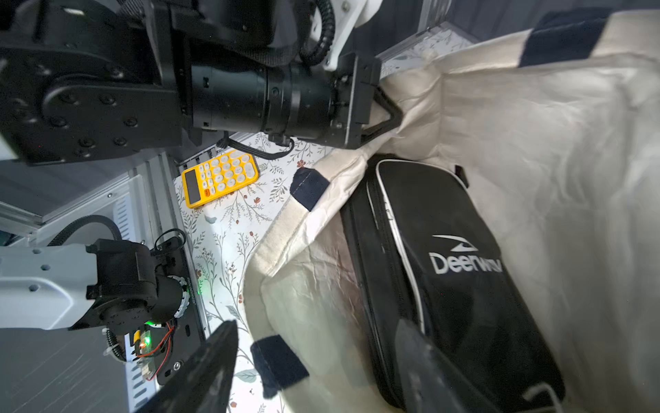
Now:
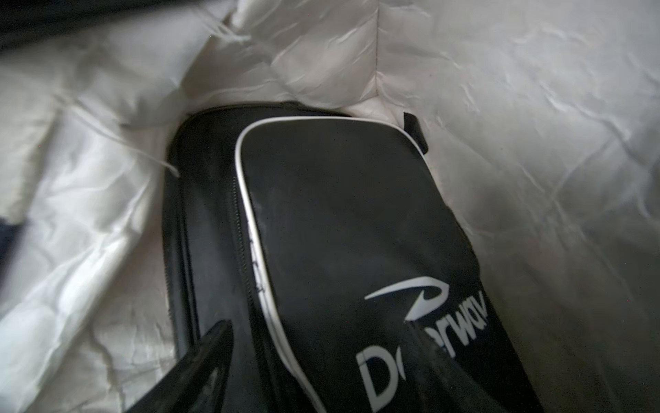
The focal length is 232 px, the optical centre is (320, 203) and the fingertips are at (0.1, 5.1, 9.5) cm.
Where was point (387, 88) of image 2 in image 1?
[444, 151]
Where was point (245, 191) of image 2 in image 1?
[382, 184]
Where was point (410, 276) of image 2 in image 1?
[456, 235]
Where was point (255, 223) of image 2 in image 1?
[387, 196]
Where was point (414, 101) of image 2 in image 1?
[460, 159]
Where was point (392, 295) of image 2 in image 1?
[445, 239]
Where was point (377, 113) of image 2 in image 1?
[439, 163]
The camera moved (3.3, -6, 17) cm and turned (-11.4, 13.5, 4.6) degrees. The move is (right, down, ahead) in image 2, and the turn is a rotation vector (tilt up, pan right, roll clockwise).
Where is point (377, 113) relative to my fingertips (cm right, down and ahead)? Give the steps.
In image 1: (439, 163)
Lens distortion: small
Corrected for the turn = (439, 163) rotated by (11.4, -13.5, -4.6) degrees = (376, 111)
Parallax in y = 111 − 113 = -2 px, too small to triangulate
Depth ≈ 22.7 cm
Right of the camera ≈ 5.6 cm
Down from the camera ≈ -8.2 cm
From the fingertips = (right, down, depth) − fingertips = (5.6, -8.2, 22.7) − (0.1, 5.1, 9.5) = (5.5, -13.3, 13.2) cm
Between the fingers? no
